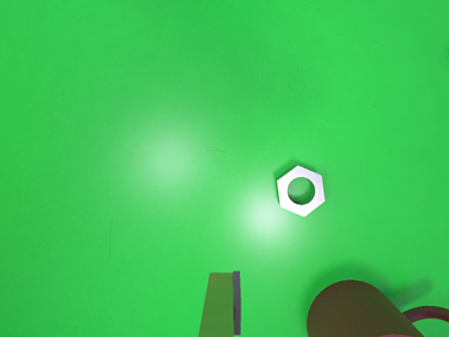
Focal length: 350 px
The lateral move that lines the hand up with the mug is 6.4 cm right.
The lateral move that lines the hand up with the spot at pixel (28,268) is 22.7 cm left.
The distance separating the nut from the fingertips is 21.1 cm.
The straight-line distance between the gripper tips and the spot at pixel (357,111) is 24.7 cm.
